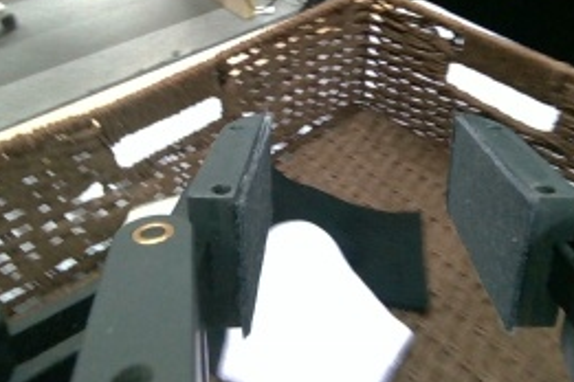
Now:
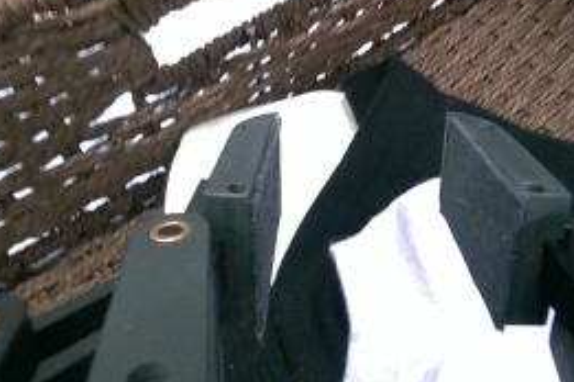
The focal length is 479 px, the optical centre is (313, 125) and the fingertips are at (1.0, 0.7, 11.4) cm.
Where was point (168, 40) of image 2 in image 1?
[124, 152]
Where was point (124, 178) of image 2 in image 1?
[88, 244]
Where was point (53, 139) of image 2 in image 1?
[52, 210]
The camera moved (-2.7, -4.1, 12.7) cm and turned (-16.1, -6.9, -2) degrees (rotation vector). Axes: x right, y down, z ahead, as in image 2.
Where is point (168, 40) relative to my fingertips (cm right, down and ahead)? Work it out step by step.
Match in image 1: (124, 152)
Lens distortion: small
Without the rotation = (124, 152) rotated by (16.1, 6.9, 2) degrees = (186, 11)
Parallax in y = 11 - 40 = -29 px
Pixels from centre = 11 - 125 = -114 px
Depth = (focal length · move down - pixels from centre · move ahead) / parallax = (479 · (-4.1) - (-114) · 12.7) / (-29) = (-1963.9 - (-1447.8)) / (-29) = -516.1 / (-29) = 17.8 cm
Right of the camera = (x - centre x) · depth / focal length = (168 - 313) · 17.8 / 479 = -5.4 cm
Down from the camera = (y - centre y) · depth / focal length = (40 - 125) · 17.8 / 479 = -3.2 cm
Offset = (right, down, depth) - fingertips = (-5.4, -3.2, 17.8) - (1.0, 0.7, 11.4) = (-6.4, -3.9, 6.4) cm
Would the fingertips close on that exact spot? no
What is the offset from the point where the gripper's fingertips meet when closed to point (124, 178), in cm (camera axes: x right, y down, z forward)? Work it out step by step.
Match in image 1: (88, 244)
Lens distortion: small
Without the rotation = (88, 244) rotated by (16.1, 6.9, 2) degrees = (159, 98)
Parallax in y = 98 - 178 = -80 px
Pixels from centre = 98 - 125 = -27 px
Depth = (focal length · move down - pixels from centre · move ahead) / parallax = (479 · (-4.1) - (-27) · 12.7) / (-80) = (-1963.9 - (-342.9)) / (-80) = -1621 / (-80) = 20.3 cm
Right of the camera = (x - centre x) · depth / focal length = (124 - 313) · 20.3 / 479 = -8.0 cm
Down from the camera = (y - centre y) · depth / focal length = (178 - 125) · 20.3 / 479 = 2.2 cm
Offset = (right, down, depth) - fingertips = (-8.0, 2.2, 20.3) - (1.0, 0.7, 11.4) = (-9.0, 1.5, 8.9) cm
Would the fingertips close on that exact spot? no
